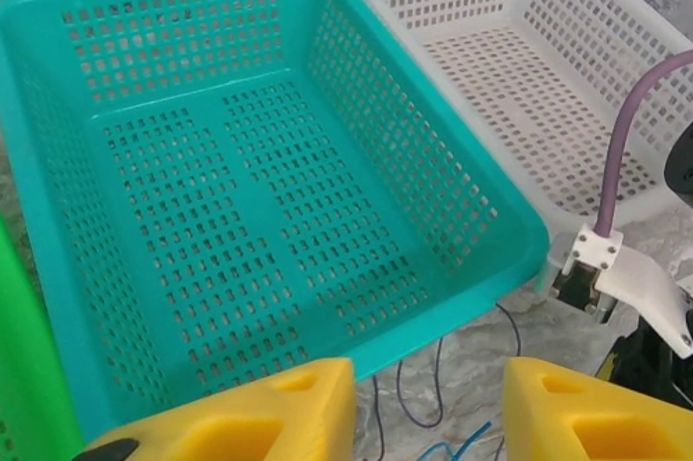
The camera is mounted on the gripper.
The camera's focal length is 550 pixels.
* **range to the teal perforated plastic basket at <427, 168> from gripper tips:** 0.318 metres
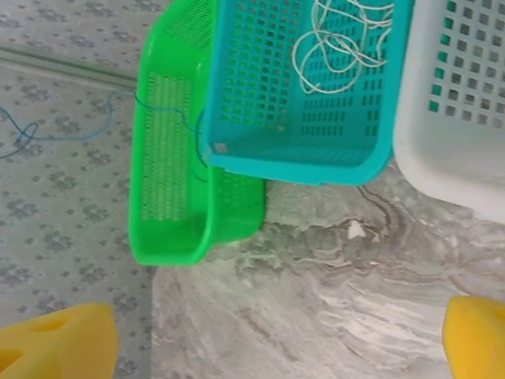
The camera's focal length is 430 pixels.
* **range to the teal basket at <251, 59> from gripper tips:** 0.422 metres
